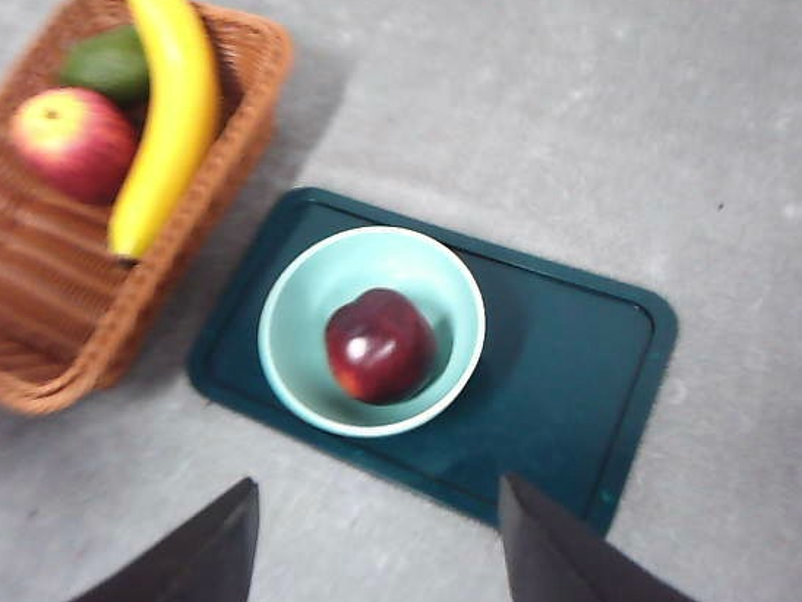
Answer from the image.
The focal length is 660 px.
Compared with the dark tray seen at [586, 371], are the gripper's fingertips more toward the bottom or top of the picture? Bottom.
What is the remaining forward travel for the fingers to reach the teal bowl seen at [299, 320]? 25.5 centimeters.
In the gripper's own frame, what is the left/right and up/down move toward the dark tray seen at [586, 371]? Right 11.9 centimeters and down 8.1 centimeters.
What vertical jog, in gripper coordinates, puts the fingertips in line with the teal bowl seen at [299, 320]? Down 5.5 centimeters.
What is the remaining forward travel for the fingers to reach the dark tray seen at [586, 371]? 24.1 centimeters.
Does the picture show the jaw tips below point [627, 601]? No.
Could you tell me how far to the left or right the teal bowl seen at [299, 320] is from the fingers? Left 4.5 centimeters.
